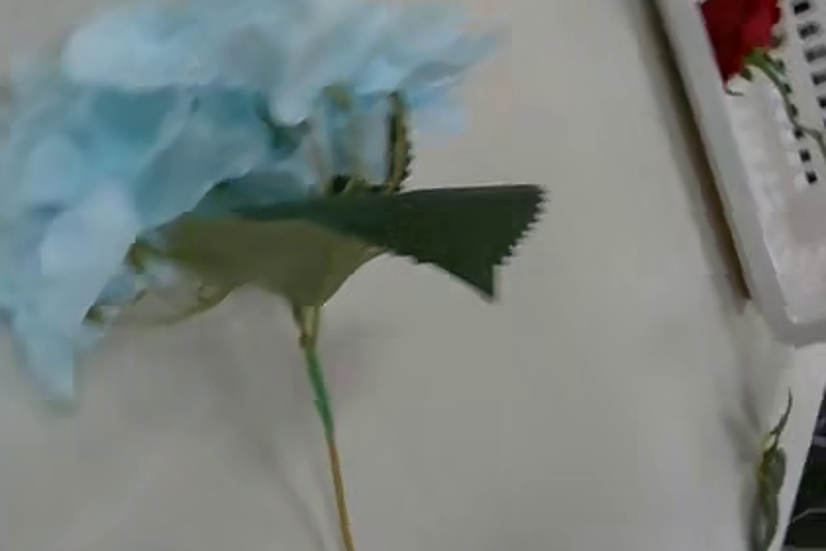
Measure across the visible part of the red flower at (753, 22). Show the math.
Physical size ≈ 6.1 cm
Edge pixels: (709, 37), (780, 14)
Size in pixels = √((780 − 709)² + (37 − 14)²) = 75 px
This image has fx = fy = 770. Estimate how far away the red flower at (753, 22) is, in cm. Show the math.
Depth = focal length × physical size / size in pixels = 770 × 6.1 / 75 = 62.6 cm
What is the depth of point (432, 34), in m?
0.22
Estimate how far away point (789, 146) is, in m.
0.81
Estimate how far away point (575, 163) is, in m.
0.48
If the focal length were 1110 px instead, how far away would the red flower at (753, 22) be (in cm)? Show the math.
Depth = focal length × physical size / size in pixels = 1110 × 6.1 / 75 = 90.3 cm
